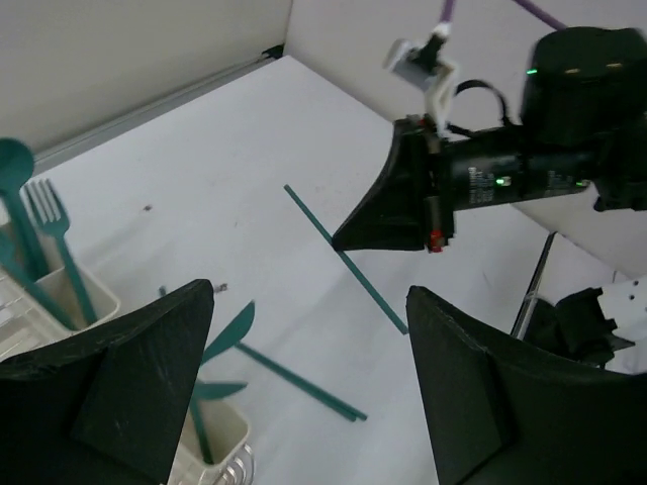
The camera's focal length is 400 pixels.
Q: In the camera image, with column numbers increasing leftward, does the spoon at (15, 182) have a smaller or larger column number than the gripper?
A: larger
Q: Which vertical edge of the picture, left or right, is furthest from the spoon at (15, 182)?
A: right
Q: To place a caption next to the fork at (56, 227) inside the gap between the fork at (56, 227) and the gripper, should it sit to the right or left of the fork at (56, 227)?
A: right
